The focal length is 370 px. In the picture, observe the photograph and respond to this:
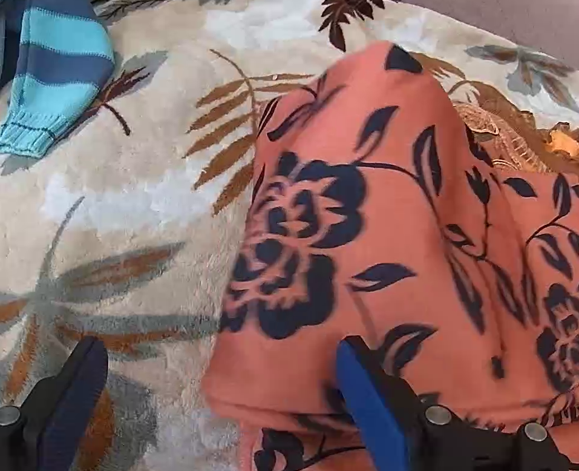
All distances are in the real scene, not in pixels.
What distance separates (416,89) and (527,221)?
11.0cm

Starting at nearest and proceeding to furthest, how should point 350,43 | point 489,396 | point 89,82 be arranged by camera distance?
point 489,396 < point 89,82 < point 350,43

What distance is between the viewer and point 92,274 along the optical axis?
0.17 metres

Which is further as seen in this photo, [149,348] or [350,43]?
[350,43]

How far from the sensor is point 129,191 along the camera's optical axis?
20.0 centimetres

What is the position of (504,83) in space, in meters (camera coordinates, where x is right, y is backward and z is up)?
(0.223, -0.306, 0.148)

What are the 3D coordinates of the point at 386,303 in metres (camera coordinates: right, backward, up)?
(0.032, -0.118, -0.022)

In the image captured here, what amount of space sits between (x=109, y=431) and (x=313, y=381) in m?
0.10

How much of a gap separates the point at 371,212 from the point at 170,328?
0.10m

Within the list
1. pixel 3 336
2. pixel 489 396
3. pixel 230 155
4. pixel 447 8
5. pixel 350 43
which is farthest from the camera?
pixel 447 8

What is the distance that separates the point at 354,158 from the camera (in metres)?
0.13

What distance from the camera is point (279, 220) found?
5.28 inches

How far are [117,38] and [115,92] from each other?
0.08m

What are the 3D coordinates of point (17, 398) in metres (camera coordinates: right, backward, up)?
(-0.126, -0.129, -0.079)

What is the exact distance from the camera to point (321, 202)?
0.13m

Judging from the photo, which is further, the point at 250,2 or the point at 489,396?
the point at 250,2

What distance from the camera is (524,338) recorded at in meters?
0.14

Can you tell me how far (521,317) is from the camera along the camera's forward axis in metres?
0.14

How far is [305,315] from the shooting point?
0.12 metres

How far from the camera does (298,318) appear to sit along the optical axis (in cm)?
11.8

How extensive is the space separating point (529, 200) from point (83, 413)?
0.24 m

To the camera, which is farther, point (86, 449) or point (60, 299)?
point (60, 299)

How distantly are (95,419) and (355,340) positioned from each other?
11.7 centimetres
